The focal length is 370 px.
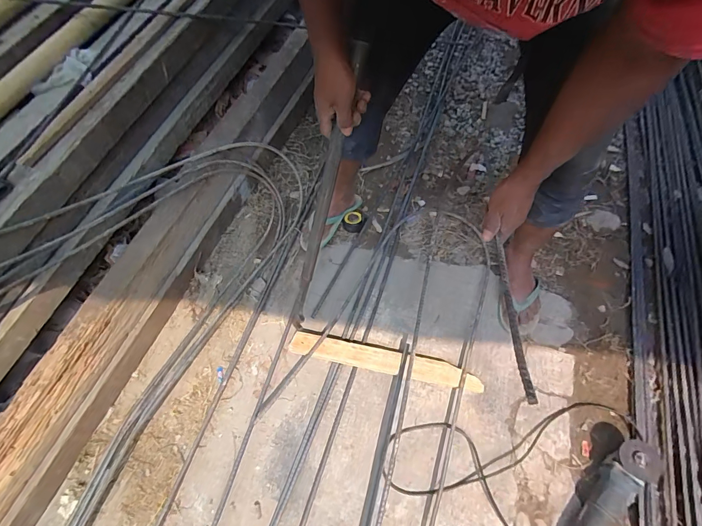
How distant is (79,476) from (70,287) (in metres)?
0.498

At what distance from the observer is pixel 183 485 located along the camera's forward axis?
91.6cm

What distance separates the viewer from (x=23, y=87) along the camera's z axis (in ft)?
3.646

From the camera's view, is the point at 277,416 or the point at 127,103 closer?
the point at 277,416

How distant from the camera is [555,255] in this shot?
113.9 centimetres

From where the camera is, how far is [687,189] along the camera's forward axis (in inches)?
49.40

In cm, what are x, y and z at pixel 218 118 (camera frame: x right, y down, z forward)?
(-51.2, -55.7, 142.5)

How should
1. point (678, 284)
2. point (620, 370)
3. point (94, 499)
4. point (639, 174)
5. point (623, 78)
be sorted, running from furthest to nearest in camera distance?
1. point (639, 174)
2. point (678, 284)
3. point (620, 370)
4. point (94, 499)
5. point (623, 78)

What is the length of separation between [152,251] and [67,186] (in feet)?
0.880

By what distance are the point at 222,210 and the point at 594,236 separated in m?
1.199

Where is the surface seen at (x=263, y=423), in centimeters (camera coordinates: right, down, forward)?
(-22.6, 41.6, 95.7)

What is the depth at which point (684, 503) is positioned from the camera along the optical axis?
82.5cm

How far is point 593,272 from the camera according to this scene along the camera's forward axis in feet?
3.640

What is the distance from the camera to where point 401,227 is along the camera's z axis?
1.205 meters

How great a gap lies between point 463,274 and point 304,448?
663 millimetres

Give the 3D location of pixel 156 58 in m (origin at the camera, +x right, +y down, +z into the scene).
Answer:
(-0.587, -0.620, 1.114)

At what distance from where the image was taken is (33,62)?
1.144 meters

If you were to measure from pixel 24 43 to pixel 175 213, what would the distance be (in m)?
0.747

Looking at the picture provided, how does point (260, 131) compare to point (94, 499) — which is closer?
point (94, 499)

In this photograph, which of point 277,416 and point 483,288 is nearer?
point 277,416

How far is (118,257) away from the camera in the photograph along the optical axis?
1029mm

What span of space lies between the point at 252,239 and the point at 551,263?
0.946 meters

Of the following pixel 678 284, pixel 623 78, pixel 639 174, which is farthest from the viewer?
pixel 639 174
